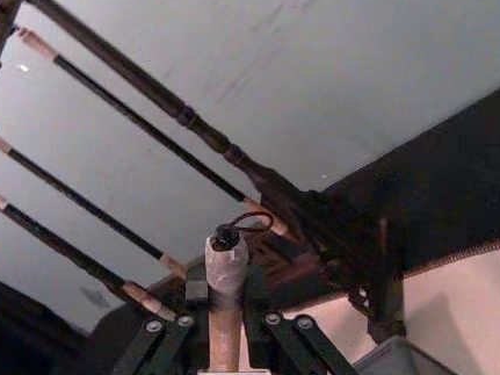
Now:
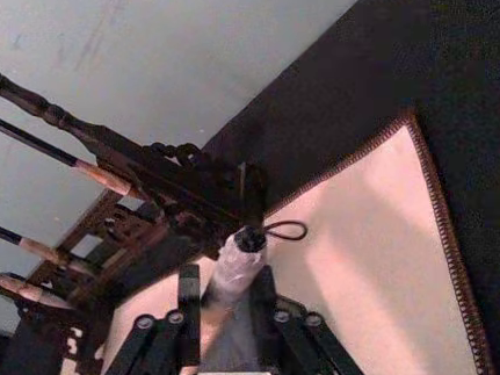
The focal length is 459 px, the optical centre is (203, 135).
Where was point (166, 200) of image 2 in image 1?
[320, 246]
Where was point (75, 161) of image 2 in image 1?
[243, 198]
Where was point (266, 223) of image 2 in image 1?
[406, 282]
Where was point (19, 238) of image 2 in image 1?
[160, 254]
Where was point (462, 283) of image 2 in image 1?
out of view
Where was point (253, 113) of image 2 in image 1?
[386, 167]
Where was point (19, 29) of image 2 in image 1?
[175, 61]
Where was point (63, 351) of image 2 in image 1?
hidden
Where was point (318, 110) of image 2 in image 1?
[469, 180]
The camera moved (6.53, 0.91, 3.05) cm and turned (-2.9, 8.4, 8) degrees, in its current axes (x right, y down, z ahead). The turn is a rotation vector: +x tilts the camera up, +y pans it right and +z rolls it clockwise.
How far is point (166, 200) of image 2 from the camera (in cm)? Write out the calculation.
Match in image 1: (320, 246)
Lens distortion: small
With the camera's turn undone = (320, 246) rotated by (2.9, -8.4, -8) degrees = (262, 207)
Disparity in x = 262 − 166 = 96 px
Pixels from centre = 262 − 203 = 59 px
Depth = (focal length × move right − pixels from centre × move ahead) ÷ disparity = (459 × 6.53 − 59 × 3.05) ÷ 96 = (2997.27 − 179.95) ÷ 96 = 2817.32 ÷ 96 = 29.3 cm
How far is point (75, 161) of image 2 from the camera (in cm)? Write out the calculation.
Match in image 1: (243, 198)
Lens distortion: small
With the camera's turn undone = (243, 198) rotated by (2.9, -8.4, -8) degrees = (182, 173)
Disparity in x = 182 − 75 = 107 px
Pixels from centre = 182 − 203 = -21 px
Depth = (focal length × move right − pixels from centre × move ahead) ÷ disparity = (459 × 6.53 − (-21) × 3.05) ÷ 107 = (2997.27 − (-64.05)) ÷ 107 = 3061.32 ÷ 107 = 28.6 cm
